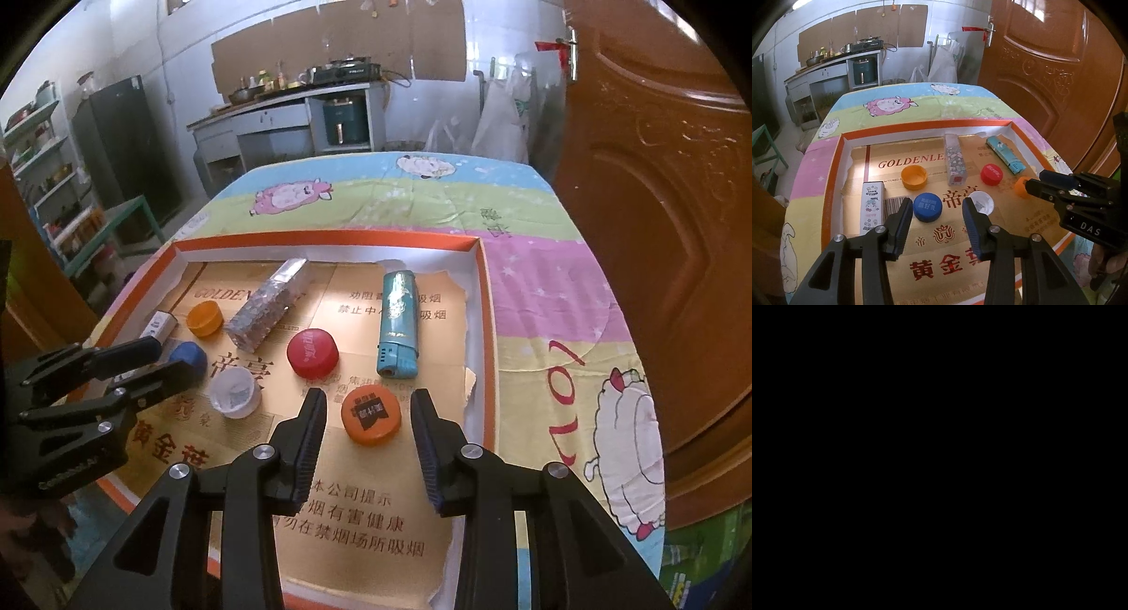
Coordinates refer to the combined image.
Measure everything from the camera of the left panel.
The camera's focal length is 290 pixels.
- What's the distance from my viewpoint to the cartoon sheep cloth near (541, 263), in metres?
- 0.219 m.
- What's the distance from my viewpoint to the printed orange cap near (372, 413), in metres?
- 0.134 m.
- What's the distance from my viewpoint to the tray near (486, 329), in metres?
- 0.148 m.
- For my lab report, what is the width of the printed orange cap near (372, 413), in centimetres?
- 2.9 cm.
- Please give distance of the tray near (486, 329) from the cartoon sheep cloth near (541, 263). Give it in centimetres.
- 12.5 cm.
